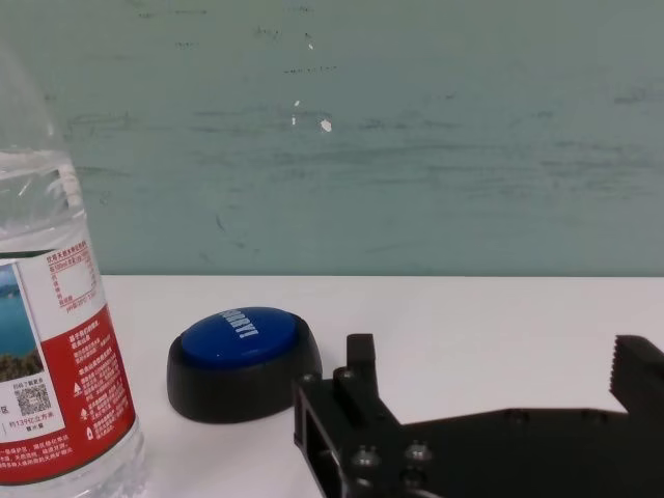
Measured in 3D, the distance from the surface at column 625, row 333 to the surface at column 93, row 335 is 303 mm.
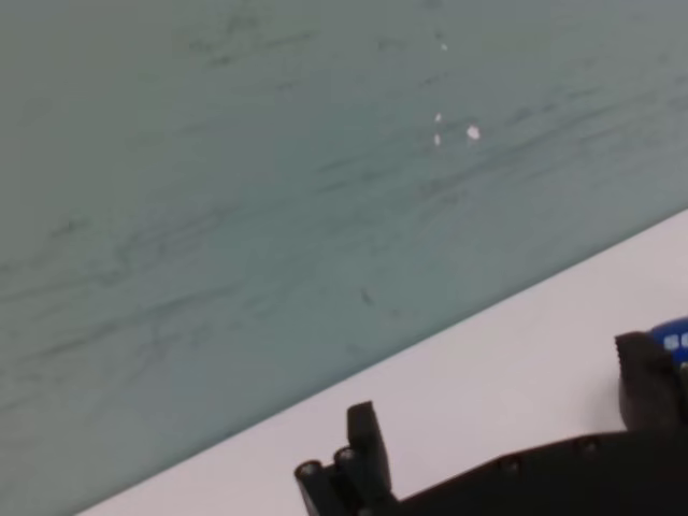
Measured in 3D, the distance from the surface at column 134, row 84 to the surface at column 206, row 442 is 222 mm.
